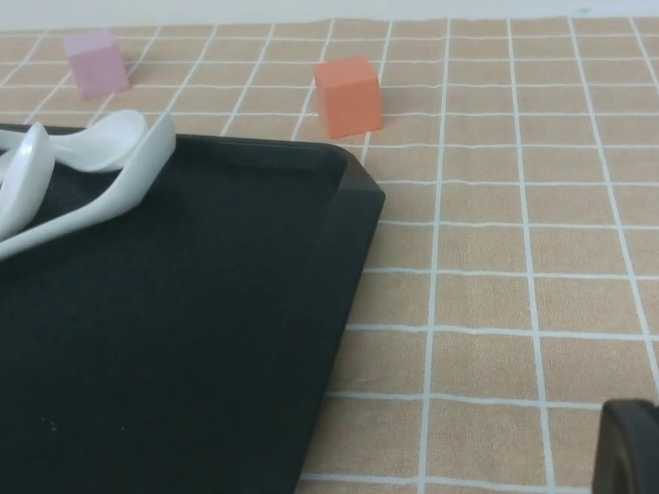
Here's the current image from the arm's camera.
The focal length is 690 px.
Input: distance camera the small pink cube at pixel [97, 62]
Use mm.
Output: ~490 millimeters
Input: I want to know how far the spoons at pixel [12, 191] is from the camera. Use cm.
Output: ~38.0 centimeters
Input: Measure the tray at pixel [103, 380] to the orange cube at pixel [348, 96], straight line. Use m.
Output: ~0.225 meters
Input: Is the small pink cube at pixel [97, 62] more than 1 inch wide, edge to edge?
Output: Yes
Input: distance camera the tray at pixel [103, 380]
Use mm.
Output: ~309 millimeters
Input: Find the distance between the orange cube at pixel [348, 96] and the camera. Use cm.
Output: ~42.9 centimeters
